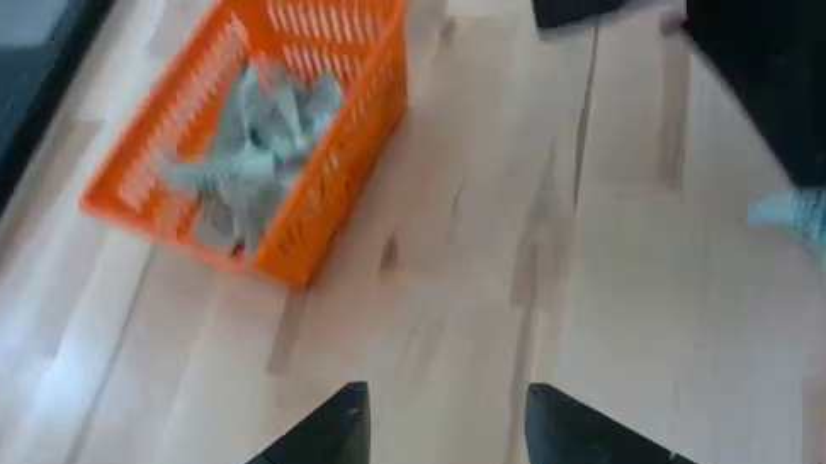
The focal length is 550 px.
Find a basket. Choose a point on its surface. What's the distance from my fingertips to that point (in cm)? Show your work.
Where the fingertips would meet: pixel (450, 408), depth ≈ 11.0 cm
Basket: pixel (328, 36), depth ≈ 29.0 cm
Forward = object depth - fingertip depth = 29.0 - 11.0 = 18.0 cm
Right of the fingertips ≈ -4.7 cm
Down from the fingertips ≈ -16.5 cm
Total distance = √(forward² + right² + down²) = √(18.0² + (-4.7)² + (-16.5)²) = 24.9 cm
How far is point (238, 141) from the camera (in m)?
0.289
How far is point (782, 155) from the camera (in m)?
0.190
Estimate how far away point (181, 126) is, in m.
0.288
